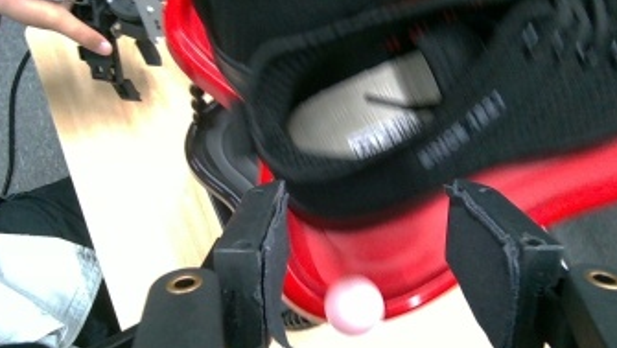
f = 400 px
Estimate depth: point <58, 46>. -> 59.5 cm.
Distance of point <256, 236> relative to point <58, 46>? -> 65.2 cm.
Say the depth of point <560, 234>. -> 150.5 cm.
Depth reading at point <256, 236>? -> 7.7 cm.
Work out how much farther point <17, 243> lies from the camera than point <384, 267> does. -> 31.2 cm.
